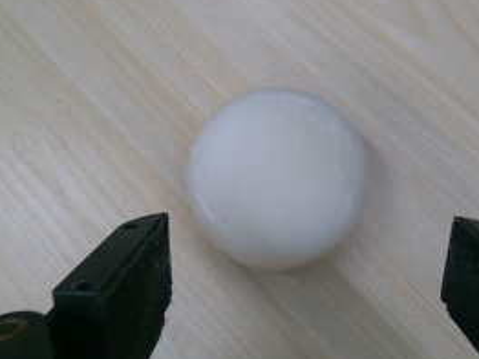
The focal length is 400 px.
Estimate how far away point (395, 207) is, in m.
0.168
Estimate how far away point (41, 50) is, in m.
0.177
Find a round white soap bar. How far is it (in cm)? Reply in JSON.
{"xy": [278, 154], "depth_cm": 13.5}
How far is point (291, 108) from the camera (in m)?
0.138
